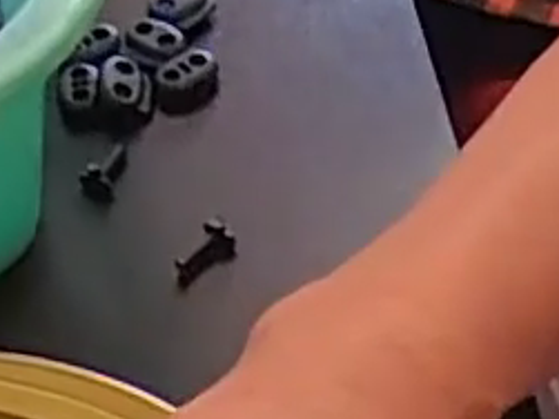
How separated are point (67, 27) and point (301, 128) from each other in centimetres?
13.5

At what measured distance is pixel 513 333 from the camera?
0.829 feet

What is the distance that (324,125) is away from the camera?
0.428 m

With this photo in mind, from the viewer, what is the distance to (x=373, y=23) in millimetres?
451

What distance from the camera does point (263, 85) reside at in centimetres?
43.6

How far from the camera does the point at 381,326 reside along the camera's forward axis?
0.244 meters

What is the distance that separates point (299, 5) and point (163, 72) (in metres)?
0.056

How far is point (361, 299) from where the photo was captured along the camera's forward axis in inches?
9.98

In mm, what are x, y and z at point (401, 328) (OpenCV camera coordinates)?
(22, 21, 243)

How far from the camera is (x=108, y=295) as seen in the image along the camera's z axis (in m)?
0.402

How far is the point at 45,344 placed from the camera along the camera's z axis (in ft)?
1.297

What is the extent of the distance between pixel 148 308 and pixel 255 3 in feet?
0.383

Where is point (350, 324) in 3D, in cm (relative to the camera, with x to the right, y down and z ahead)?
(1.3, 2.1, 24.7)

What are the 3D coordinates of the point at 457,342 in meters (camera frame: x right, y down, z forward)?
(0.032, 0.024, 0.244)

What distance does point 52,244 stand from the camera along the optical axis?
1.318ft
